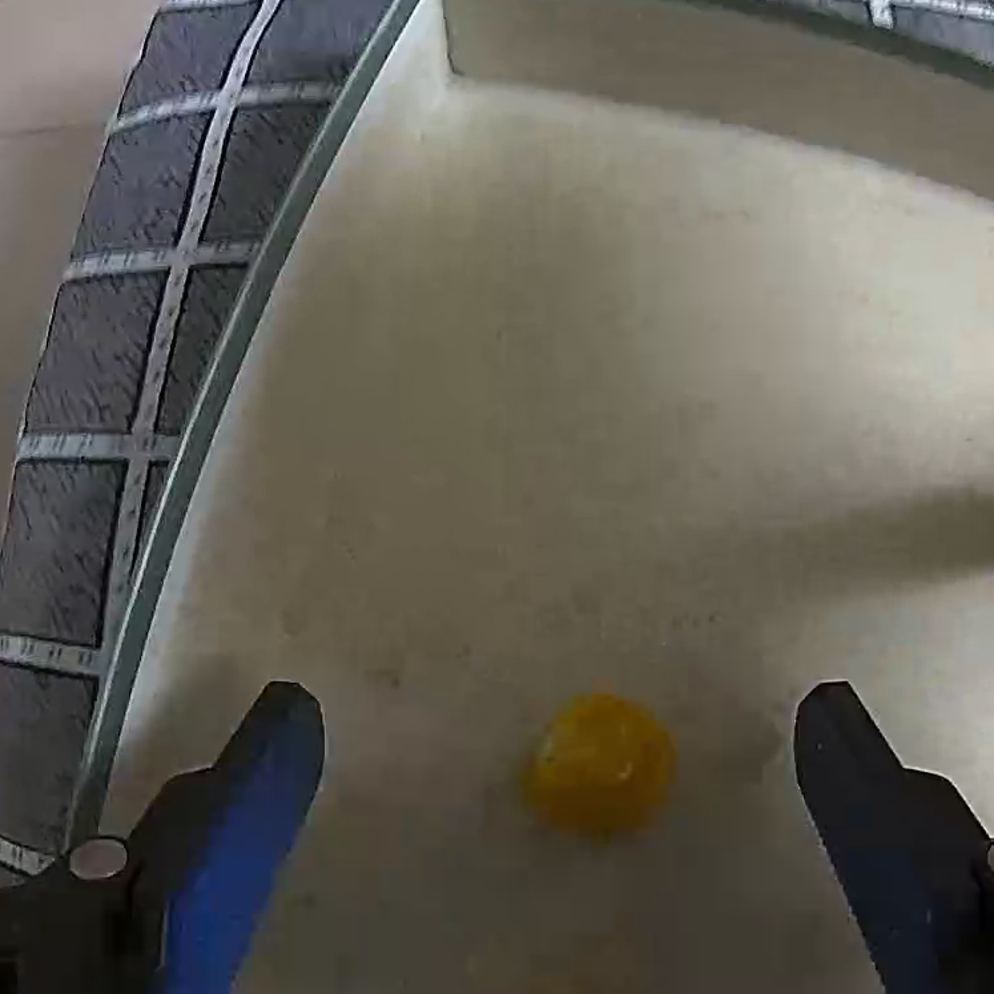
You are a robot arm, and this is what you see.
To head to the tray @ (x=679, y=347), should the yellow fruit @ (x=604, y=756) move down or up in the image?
up
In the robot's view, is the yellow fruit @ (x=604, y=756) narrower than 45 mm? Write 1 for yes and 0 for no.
1
